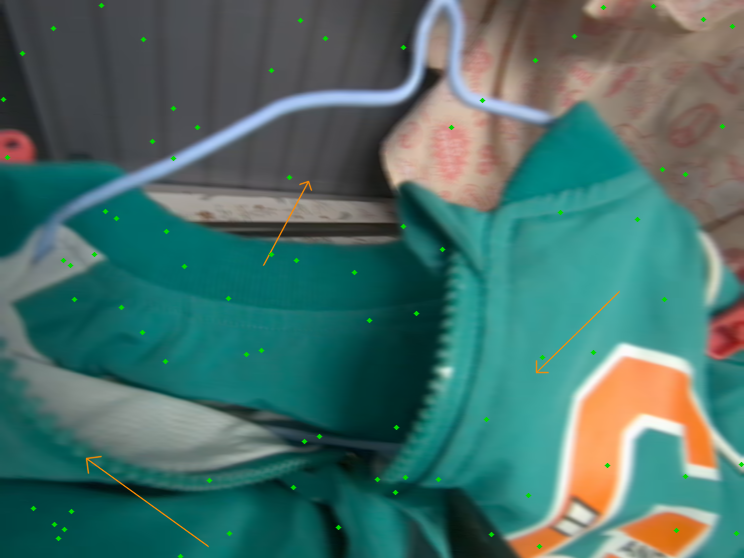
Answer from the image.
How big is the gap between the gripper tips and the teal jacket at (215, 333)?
0.064 m
